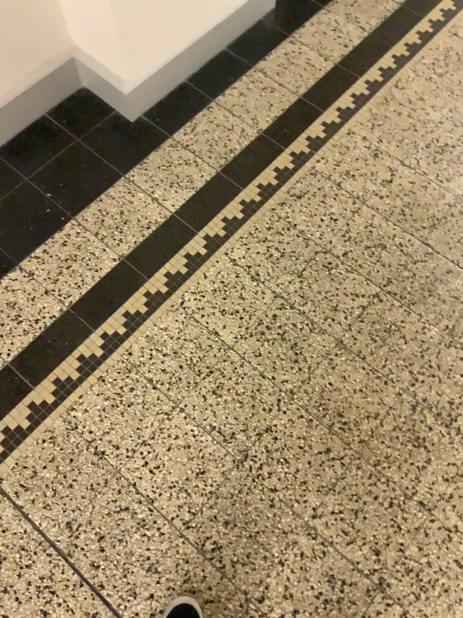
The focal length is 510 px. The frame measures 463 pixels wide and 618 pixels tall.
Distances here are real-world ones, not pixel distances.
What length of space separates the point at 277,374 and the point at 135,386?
0.36m

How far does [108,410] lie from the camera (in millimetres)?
1259

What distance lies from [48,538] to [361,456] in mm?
743

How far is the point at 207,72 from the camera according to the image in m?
1.74

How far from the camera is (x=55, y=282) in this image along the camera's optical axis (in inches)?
55.0

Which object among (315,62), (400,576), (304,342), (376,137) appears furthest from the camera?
(315,62)

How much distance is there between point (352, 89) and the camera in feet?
5.62

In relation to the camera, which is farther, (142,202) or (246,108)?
(246,108)

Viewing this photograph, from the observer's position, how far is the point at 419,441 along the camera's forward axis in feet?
4.05

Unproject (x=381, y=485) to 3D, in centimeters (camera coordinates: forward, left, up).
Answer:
(119, -35, -43)

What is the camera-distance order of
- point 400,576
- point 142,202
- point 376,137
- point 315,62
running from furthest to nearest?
point 315,62 → point 376,137 → point 142,202 → point 400,576

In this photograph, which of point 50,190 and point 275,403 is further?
point 50,190

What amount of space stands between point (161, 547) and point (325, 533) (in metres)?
0.37

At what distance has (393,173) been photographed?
5.16ft

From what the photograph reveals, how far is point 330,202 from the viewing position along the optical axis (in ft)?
5.00

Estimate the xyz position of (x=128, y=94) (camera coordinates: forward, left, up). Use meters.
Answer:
(1.56, 0.31, 0.64)

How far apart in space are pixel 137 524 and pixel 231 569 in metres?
0.23

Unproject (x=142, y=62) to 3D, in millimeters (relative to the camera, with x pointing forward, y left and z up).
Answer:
(1521, 263, 716)

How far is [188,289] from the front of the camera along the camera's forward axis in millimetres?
1395

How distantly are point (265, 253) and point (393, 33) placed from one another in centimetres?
104

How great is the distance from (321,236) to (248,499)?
2.44 feet

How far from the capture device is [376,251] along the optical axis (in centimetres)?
146

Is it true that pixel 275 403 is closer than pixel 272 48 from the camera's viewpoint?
Yes
